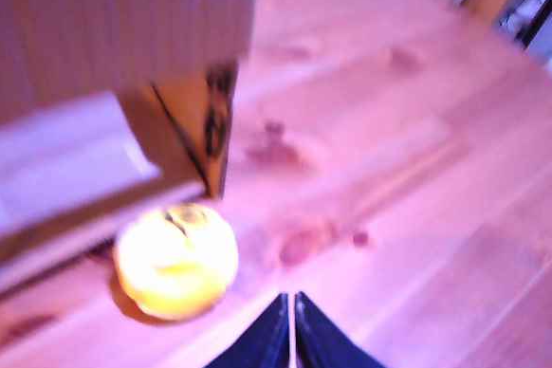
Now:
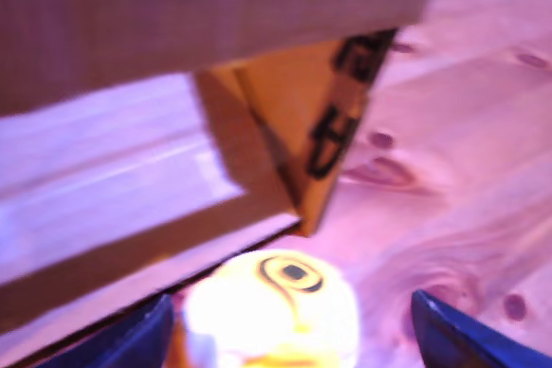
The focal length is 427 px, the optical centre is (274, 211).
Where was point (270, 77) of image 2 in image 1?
[173, 88]
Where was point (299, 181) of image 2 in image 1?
[202, 160]
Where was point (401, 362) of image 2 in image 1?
[276, 277]
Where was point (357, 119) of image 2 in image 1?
[227, 117]
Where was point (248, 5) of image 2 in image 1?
[129, 62]
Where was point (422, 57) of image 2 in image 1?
[314, 60]
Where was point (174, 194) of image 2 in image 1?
[111, 174]
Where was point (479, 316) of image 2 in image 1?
[335, 247]
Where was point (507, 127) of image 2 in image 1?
[375, 113]
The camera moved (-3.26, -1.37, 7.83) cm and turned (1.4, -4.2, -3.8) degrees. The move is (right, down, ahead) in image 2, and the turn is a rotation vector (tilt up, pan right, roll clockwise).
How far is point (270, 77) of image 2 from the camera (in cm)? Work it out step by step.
Match in image 1: (173, 88)
Lens distortion: small
Without the rotation = (173, 88) rotated by (-1.4, 4.2, 3.8) degrees = (214, 96)
Parallax in x = 214 - 270 = -56 px
Pixels from centre = 214 - 274 = -60 px
Depth = (focal length × move right - pixels from centre × move ahead) / parallax = (427 × (-3.26) - (-60) × 7.83) / (-56) = (-1392.02 - (-469.8)) / (-56) = -922.22 / (-56) = 16.5 cm
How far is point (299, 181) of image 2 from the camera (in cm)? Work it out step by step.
Match in image 1: (202, 160)
Lens distortion: small
Without the rotation = (202, 160) rotated by (-1.4, 4.2, 3.8) degrees = (237, 167)
Parallax in x = 237 - 299 = -62 px
Pixels from centre = 237 - 274 = -37 px
Depth = (focal length × move right - pixels from centre × move ahead) / parallax = (427 × (-3.26) - (-37) × 7.83) / (-62) = (-1392.02 - (-289.71)) / (-62) = -1102.31 / (-62) = 17.8 cm
